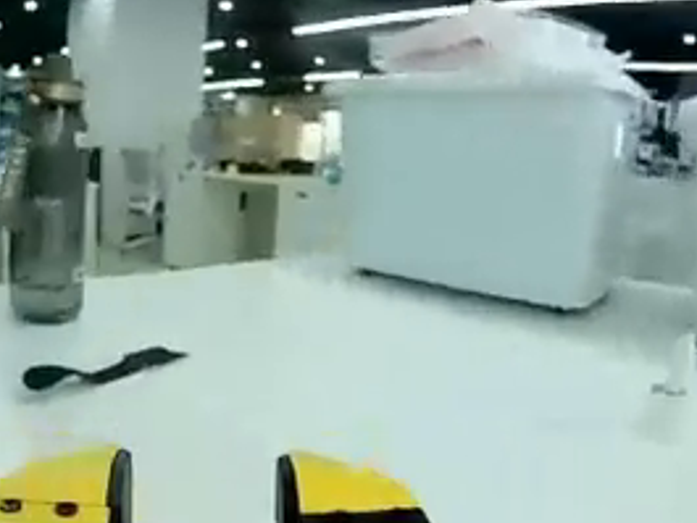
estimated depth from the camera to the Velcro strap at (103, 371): 0.370 m
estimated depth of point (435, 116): 0.680 m
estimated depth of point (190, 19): 4.973 m
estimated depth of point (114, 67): 4.591 m
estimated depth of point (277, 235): 3.435 m
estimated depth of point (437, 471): 0.294 m
